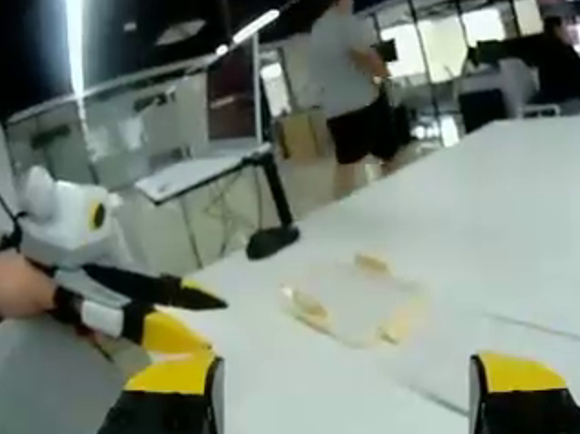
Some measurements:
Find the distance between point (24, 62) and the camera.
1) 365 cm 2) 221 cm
1)
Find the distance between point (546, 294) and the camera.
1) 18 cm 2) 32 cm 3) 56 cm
2)
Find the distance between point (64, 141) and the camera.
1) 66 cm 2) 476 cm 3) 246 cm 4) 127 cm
2)
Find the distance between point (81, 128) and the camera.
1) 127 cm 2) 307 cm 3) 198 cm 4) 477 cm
4)
